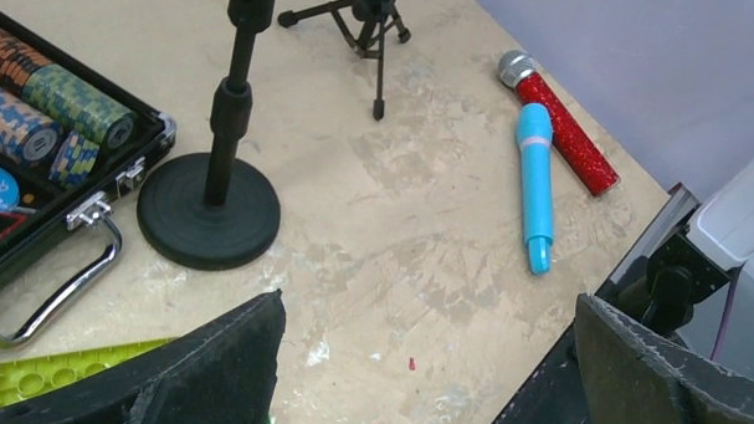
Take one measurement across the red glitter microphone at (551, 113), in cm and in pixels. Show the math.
Actual span ≈ 22.8 cm
Opposite edges: (504, 54), (610, 187)
Span in pixels = √((610 - 504)² + (187 - 54)²) = 170 px
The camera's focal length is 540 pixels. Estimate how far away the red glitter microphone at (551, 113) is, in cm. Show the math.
Distance = focal length × actual span / span in pixels = 540 × 22.8 / 170 = 72.4 cm
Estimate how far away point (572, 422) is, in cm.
48.9
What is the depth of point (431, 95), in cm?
66.4
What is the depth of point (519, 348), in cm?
51.6
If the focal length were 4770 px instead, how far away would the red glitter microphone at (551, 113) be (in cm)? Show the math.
Distance = focal length × actual span / span in pixels = 4770 × 22.8 / 170 = 639.7 cm
